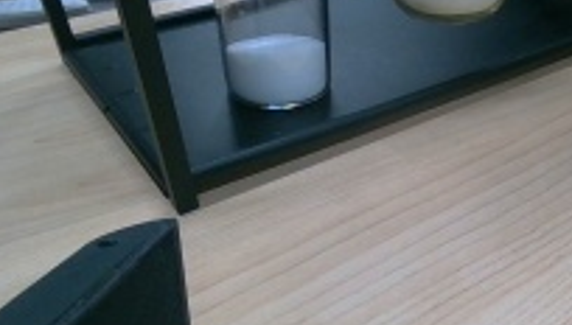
[request] the depth at pixel (133, 29)? Answer in a sentence.
[reply] The depth of pixel (133, 29) is 25.5 cm.
[request] Estimate the distance that separates pixel (18, 320) and pixel (46, 247). Answer in a sentence.
[reply] Going straight from pixel (18, 320) to pixel (46, 247) covers 24.2 cm.
[request] What is the distance between the camera and pixel (410, 68)? Answer in a sentence.
[reply] Pixel (410, 68) sits 41.1 cm from the camera.
[request] How much is the distance from pixel (410, 68) to pixel (438, 247)? Answer in a sentence.
[reply] Pixel (438, 247) lies at a distance from pixel (410, 68) of about 17.7 cm.
[request] Estimate the camera's range to pixel (309, 35). Answer in a sentence.
[reply] Pixel (309, 35) lies at roughly 35.5 cm from the camera.
[request] Kindly provide the distance between pixel (133, 29) and pixel (545, 219). Answer in a sentence.
[reply] From pixel (133, 29) to pixel (545, 219) it is 19.9 cm.
